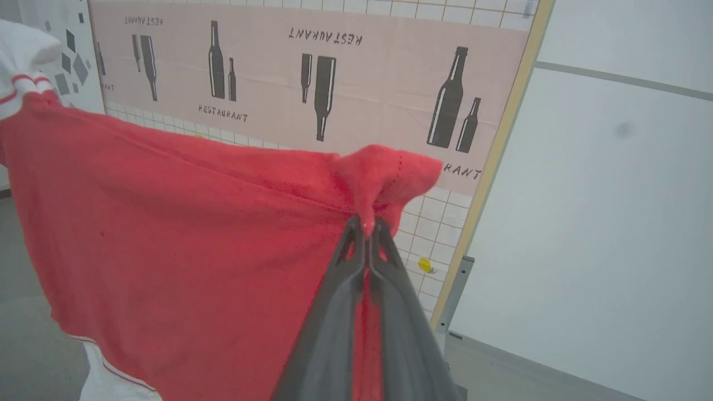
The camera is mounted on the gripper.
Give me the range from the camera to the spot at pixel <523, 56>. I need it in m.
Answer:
0.500 m.
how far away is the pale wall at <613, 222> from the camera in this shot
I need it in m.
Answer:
0.665 m.
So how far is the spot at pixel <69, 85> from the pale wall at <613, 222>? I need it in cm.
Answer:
184.1 cm.
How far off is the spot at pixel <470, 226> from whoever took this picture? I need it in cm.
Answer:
62.3 cm.
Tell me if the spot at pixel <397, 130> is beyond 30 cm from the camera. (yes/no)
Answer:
Yes.
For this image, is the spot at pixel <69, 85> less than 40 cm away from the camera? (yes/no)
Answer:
No.
